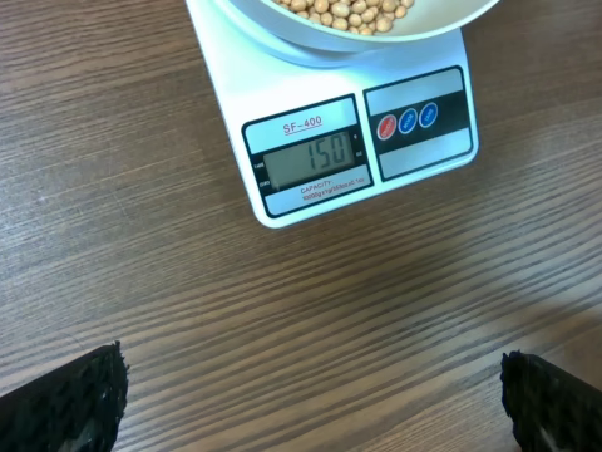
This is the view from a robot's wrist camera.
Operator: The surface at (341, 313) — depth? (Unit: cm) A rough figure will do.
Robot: 27 centimeters
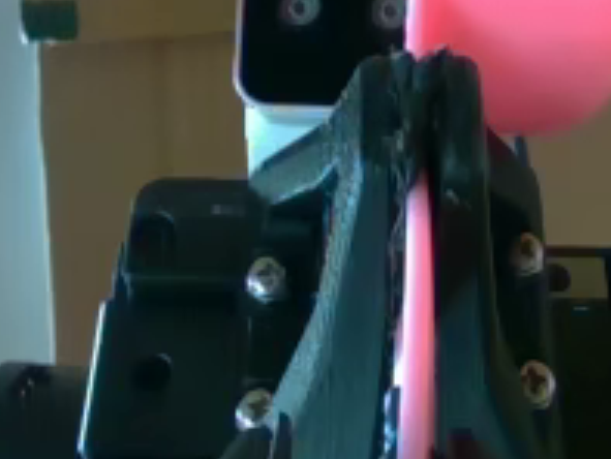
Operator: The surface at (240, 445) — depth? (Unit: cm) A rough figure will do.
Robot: 9 centimeters
